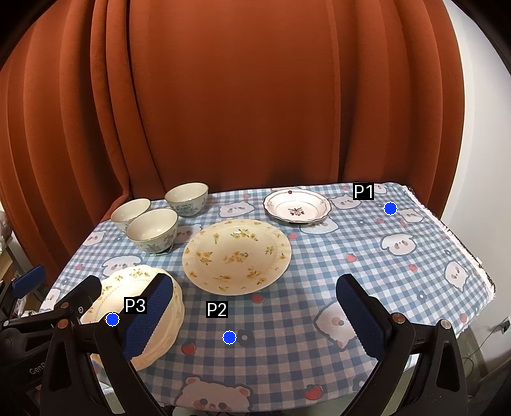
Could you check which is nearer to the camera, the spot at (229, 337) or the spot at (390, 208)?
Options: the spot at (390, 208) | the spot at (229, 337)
the spot at (229, 337)
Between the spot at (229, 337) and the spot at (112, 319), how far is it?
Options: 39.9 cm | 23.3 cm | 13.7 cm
23.3 cm
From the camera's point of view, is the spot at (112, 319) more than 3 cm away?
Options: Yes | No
Yes
